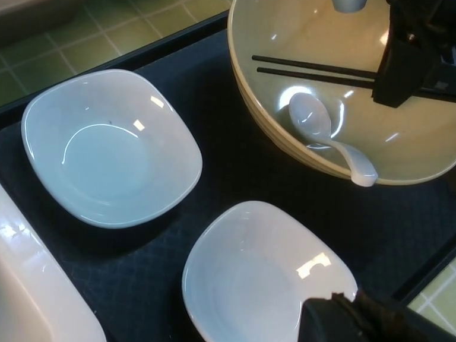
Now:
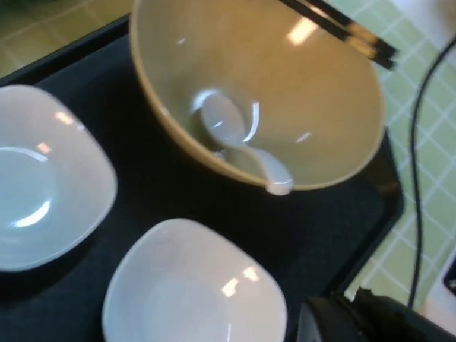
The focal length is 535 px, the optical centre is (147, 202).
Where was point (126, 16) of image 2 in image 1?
[221, 14]
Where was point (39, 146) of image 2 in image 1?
[134, 124]
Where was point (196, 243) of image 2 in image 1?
[274, 226]
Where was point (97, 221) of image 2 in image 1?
[182, 195]
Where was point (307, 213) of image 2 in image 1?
[386, 213]
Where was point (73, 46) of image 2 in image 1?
[171, 38]
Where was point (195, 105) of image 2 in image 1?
[283, 102]
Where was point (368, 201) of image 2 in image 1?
[451, 208]
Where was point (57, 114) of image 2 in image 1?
[151, 98]
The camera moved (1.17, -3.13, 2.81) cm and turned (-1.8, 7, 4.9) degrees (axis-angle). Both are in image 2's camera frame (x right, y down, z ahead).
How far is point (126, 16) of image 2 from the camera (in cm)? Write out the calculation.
Match in image 1: (221, 14)
Lens distortion: small
Corrected for the turn = (221, 14) rotated by (1.8, -7, -4.9) degrees = (139, -6)
Parallax in y = -6 - 16 = -22 px
Pixels from centre = -6 - 202 = -208 px
Depth = (focal length · move down - pixels from centre · move ahead) / parallax = (535 · (-3.13) - (-208) · 2.81) / (-22) = (-1674.55 - (-584.48)) / (-22) = -1090.07 / (-22) = 49.5 cm
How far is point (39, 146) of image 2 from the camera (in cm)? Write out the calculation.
Match in image 1: (134, 124)
Lens distortion: small
Corrected for the turn = (134, 124) rotated by (1.8, -7, -4.9) degrees = (60, 110)
Parallax in y = 110 - 146 = -36 px
Pixels from centre = 110 - 202 = -92 px
Depth = (focal length · move down - pixels from centre · move ahead) / parallax = (535 · (-3.13) - (-92) · 2.81) / (-36) = (-1674.55 - (-258.52)) / (-36) = -1416.03 / (-36) = 39.3 cm
